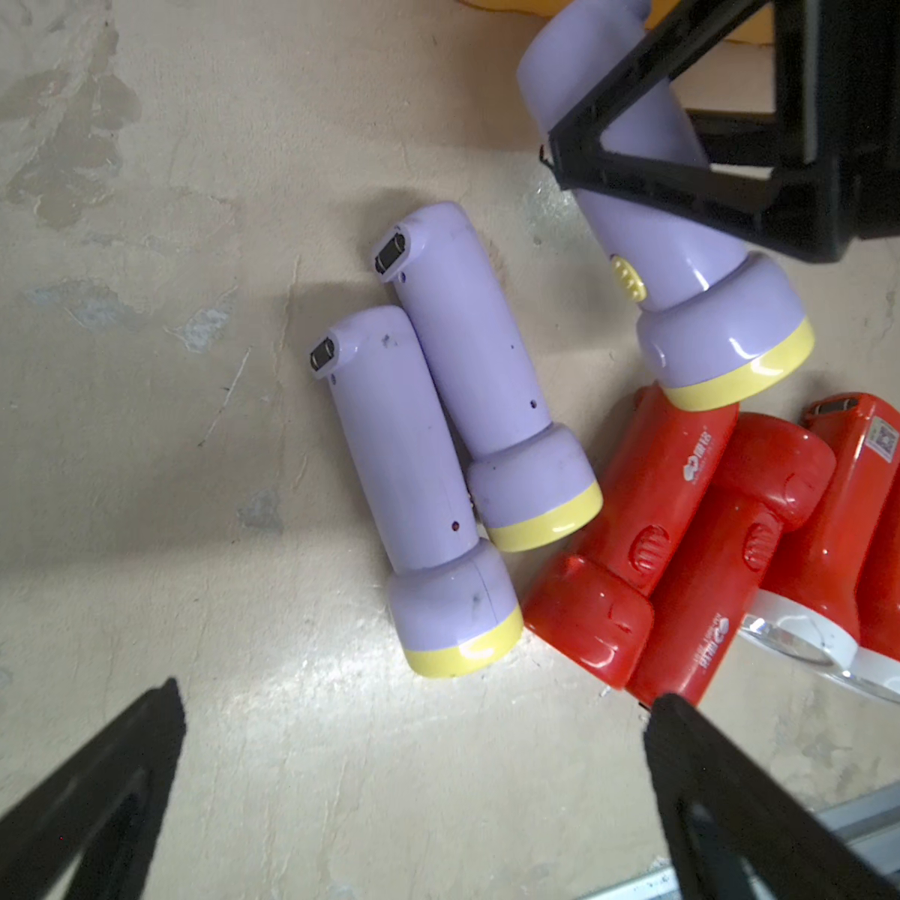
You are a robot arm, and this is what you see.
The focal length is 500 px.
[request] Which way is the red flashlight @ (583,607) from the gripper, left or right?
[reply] Right
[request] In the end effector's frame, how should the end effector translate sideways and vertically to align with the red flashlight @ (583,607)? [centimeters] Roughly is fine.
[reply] 6 centimeters to the right; 4 centimeters down
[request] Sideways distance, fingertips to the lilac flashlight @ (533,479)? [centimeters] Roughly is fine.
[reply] 4 centimeters to the right
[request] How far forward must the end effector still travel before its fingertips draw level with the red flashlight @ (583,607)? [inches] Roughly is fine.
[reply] 3 inches
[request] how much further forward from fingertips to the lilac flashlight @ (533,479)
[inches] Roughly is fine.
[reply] 3 inches
